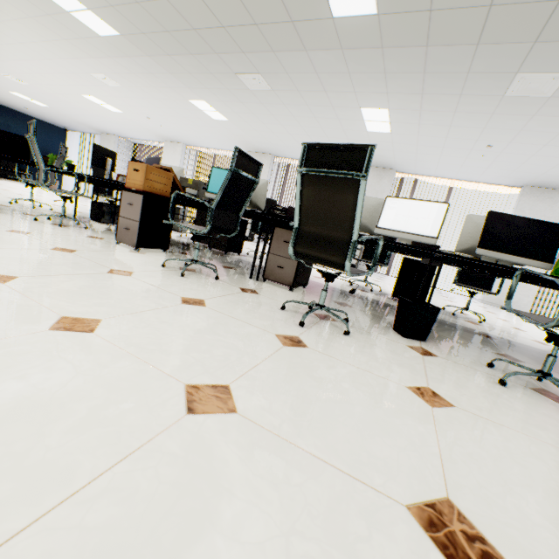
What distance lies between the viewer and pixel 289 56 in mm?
3961

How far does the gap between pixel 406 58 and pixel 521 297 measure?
6.47 metres

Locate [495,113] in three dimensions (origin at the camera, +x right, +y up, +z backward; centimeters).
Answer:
(322, 246, -416)

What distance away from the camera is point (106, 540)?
505 millimetres

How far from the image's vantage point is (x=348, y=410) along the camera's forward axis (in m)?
1.09

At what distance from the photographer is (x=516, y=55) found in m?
3.02

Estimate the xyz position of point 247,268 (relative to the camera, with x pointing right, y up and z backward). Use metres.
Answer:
(-0.44, 0.15, -3.86)

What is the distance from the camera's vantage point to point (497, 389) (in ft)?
5.40

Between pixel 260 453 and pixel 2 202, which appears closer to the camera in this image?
pixel 260 453

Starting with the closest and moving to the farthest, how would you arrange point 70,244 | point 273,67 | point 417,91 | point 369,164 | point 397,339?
point 369,164 < point 397,339 < point 70,244 < point 417,91 < point 273,67

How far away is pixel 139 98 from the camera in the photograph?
708 centimetres

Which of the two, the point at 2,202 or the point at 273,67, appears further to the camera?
the point at 2,202

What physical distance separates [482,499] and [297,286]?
7.87ft

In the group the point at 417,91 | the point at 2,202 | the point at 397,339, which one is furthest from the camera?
the point at 2,202

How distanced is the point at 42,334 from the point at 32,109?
15.3 metres

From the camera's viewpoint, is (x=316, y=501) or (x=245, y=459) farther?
(x=245, y=459)

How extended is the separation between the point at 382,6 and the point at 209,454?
4013mm

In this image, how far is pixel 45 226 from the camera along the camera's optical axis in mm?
3406

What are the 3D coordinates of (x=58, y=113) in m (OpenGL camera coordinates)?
(-8.53, 6.44, -10.81)

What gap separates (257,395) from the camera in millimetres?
1041

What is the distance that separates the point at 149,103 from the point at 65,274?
735 cm

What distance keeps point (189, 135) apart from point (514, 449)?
35.8 ft

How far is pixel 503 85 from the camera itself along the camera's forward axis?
3.52 metres
